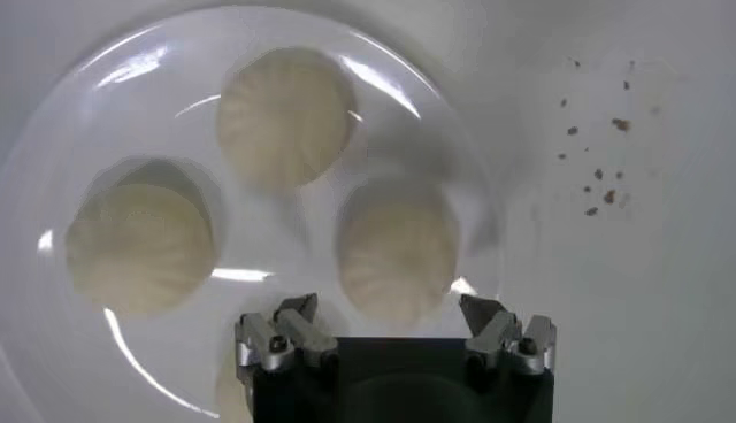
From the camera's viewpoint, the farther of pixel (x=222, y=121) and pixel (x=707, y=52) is pixel (x=707, y=52).
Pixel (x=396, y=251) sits 26.7 centimetres from the camera.
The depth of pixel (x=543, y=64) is 27.1 centimetres.
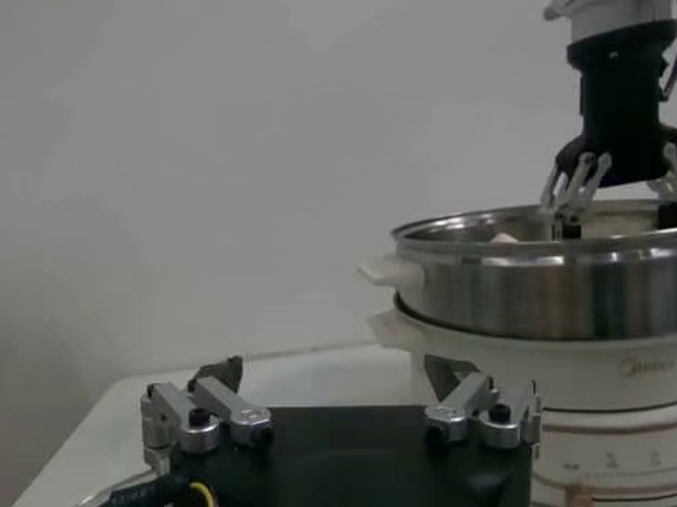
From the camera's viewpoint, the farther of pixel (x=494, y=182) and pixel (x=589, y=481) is pixel (x=494, y=182).
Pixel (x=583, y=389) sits 33.7 centimetres from the camera.
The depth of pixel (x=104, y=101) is 65.7 centimetres.
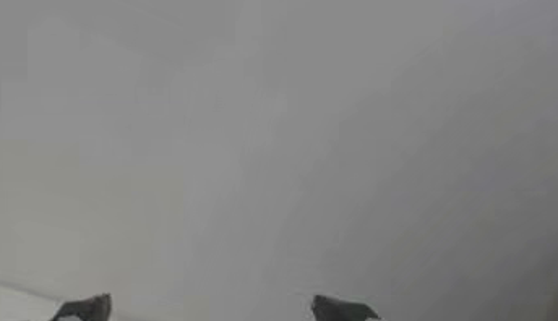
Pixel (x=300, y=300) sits 66.9 centimetres from the camera.
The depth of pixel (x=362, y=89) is 64.7 centimetres.
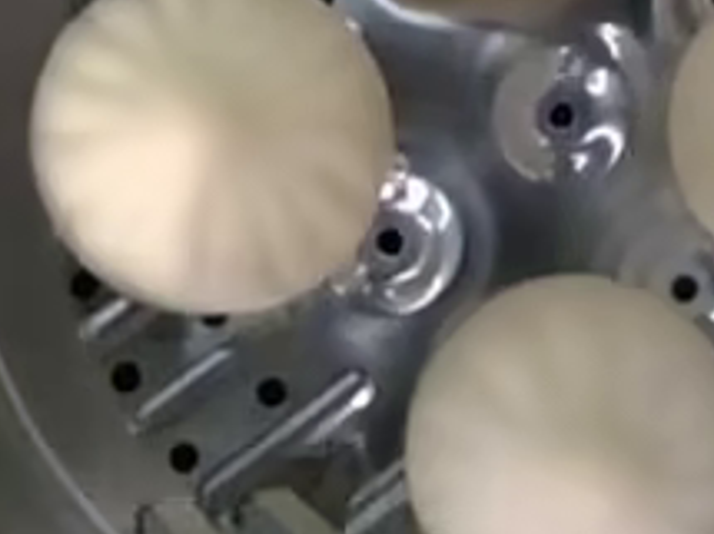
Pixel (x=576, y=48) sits 26.1 centimetres from the camera.
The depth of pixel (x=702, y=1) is 25.8 centimetres.
